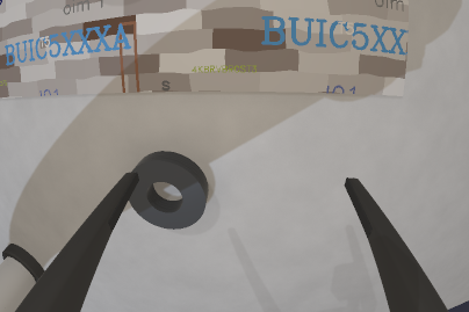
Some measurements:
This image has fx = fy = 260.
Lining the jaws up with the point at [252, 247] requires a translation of 1.3 centimeters to the right and 14.4 centimeters down.
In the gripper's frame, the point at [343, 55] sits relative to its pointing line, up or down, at 4.6 centimeters up.
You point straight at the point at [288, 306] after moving 6.9 centimeters to the right and 26.6 centimeters down.
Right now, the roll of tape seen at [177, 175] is 9.3 centimeters from the gripper tips.
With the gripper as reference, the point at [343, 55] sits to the right.
